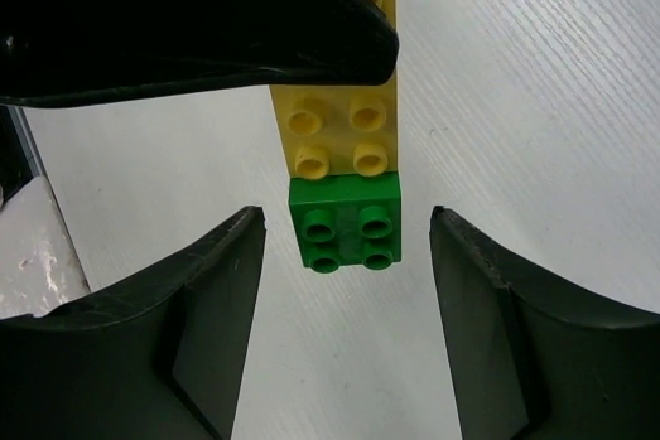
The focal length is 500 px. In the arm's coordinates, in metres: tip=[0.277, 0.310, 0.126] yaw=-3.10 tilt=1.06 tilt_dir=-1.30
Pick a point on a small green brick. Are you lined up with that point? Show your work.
Small green brick: pixel (345, 216)
Going straight down, the gripper lands at: (345, 217)
Offset right in the image ≈ 0.006 m
Offset up in the image ≈ 0.000 m
Image right, in the arm's axes = (cos(yaw), sin(yaw)) = (cos(-3.10), sin(-3.10)) = (-0.999, -0.042)
Image up, in the arm's axes = (-sin(yaw), cos(yaw)) = (0.042, -0.999)
Move = offset right * image right + offset up * image up = 0.006 * (-0.999, -0.042) + 0.000 * (0.042, -0.999) = (-0.006, 0.000) m
New position = tip + move = (0.277, 0.310) + (-0.006, 0.000) = (0.271, 0.310) m
Distance to move = sqrt((-0.006)^2 + 0.000^2) = 0.006 m
Lined up (within 0.02 m)? 0.006 < 0.02, so yes
